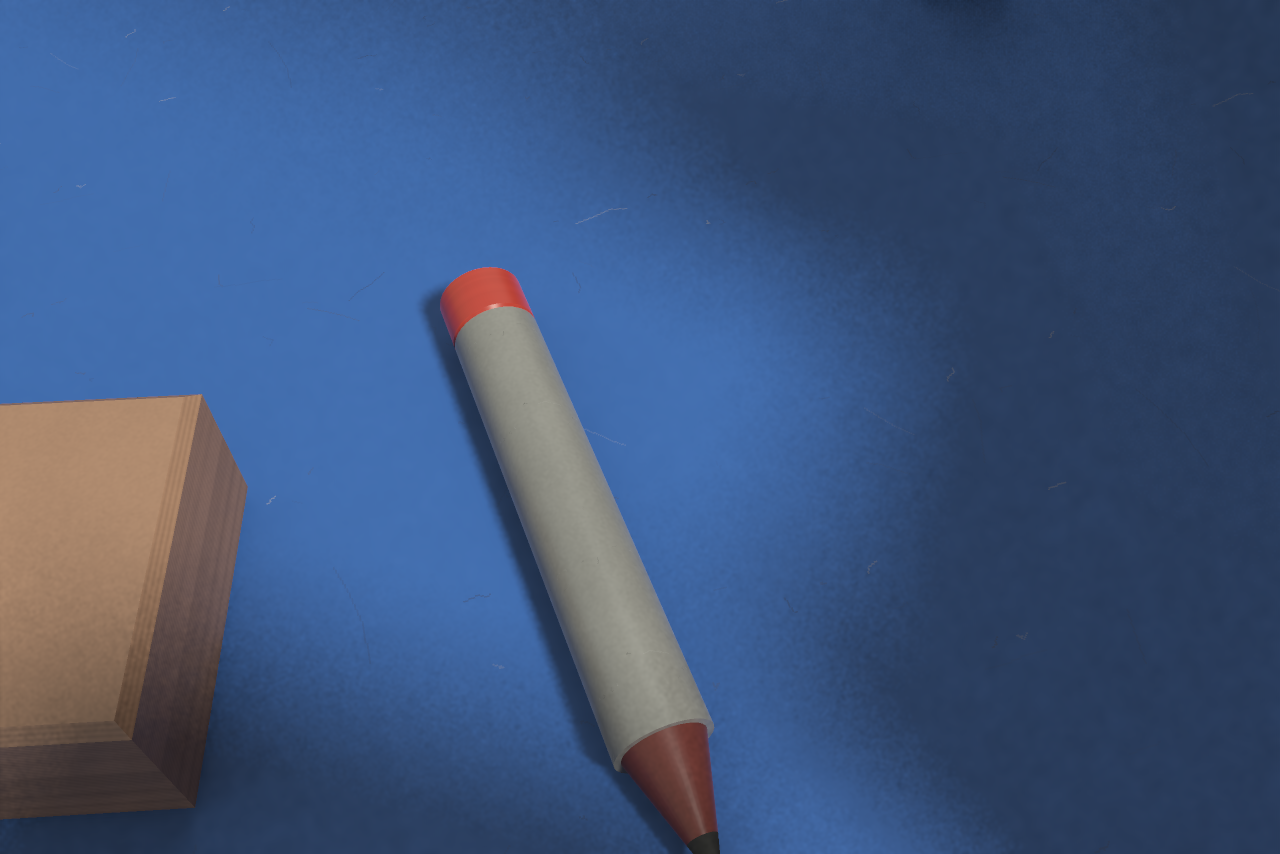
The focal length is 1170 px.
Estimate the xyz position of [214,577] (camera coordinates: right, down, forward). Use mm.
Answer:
(-69, 24, 191)

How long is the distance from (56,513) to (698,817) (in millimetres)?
104

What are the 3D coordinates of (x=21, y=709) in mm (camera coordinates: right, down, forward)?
(-82, 37, 155)

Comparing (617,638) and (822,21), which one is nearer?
(617,638)

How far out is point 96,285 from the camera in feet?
0.797

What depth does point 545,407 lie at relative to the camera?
0.204m

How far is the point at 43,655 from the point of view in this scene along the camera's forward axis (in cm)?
16.0

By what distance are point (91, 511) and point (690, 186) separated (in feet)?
0.469

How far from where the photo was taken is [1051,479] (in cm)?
21.4

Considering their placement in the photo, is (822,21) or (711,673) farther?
(822,21)

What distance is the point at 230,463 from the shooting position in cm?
20.2

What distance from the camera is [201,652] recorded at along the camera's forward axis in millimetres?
183

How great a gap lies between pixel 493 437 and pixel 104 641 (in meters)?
0.071

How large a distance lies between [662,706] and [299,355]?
0.108 m

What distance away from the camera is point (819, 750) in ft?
0.603

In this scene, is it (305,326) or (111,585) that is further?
(305,326)

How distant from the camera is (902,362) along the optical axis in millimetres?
230
